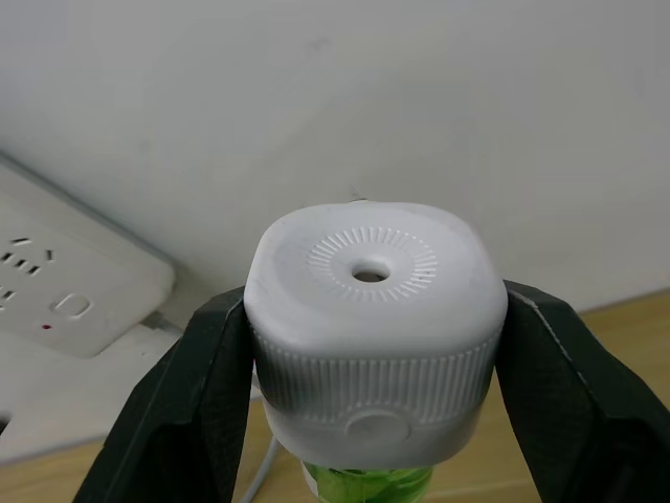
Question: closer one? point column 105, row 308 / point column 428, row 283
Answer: Point column 428, row 283.

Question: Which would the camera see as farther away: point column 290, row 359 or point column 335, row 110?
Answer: Point column 335, row 110.

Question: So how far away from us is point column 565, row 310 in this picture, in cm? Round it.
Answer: Approx. 8 centimeters.

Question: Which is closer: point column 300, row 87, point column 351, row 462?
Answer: Point column 351, row 462.

